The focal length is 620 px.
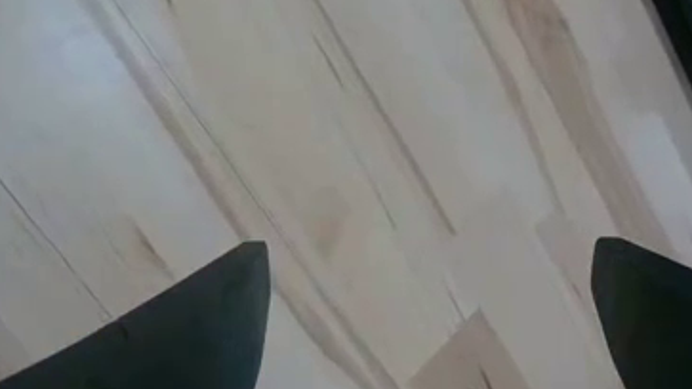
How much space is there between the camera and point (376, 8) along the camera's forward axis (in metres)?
0.237

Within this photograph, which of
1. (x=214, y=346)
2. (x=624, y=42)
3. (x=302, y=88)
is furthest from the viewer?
(x=624, y=42)

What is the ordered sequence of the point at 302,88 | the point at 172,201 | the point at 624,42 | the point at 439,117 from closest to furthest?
the point at 172,201 → the point at 302,88 → the point at 439,117 → the point at 624,42

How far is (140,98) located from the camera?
0.198m

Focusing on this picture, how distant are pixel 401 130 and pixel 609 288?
14.9 cm

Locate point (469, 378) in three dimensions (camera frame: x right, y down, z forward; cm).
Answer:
(5.1, 7.5, 25.5)

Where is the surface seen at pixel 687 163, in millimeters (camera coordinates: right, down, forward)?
(183, -17, 323)

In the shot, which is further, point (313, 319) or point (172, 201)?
point (313, 319)

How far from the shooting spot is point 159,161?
7.88 inches

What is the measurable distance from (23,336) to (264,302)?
0.115 meters

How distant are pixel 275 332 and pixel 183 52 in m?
0.099

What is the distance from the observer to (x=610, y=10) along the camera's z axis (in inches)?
11.74

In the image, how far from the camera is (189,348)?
73 mm

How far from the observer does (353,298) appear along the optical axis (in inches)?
9.10

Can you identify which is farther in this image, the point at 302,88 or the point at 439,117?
the point at 439,117

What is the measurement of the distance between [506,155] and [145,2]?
6.14 inches

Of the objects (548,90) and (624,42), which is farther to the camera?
(624,42)

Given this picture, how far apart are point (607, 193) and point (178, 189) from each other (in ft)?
0.661

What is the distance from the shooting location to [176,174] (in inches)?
7.97

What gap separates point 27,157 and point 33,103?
16mm

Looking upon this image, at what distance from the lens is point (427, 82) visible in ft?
0.812

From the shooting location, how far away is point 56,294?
0.187m

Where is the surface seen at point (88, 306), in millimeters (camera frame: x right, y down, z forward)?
(-77, 33, 191)
